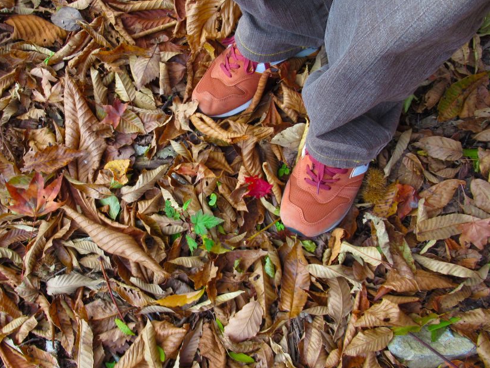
In camera coordinates, the salmon colored shoe near (319, 195) has a depth of 64.1 cm.
In camera coordinates, the spot at (178, 223) has a depth of 68.3 cm.
In camera coordinates, the spiky seed husk has a depth of 66.1 cm.
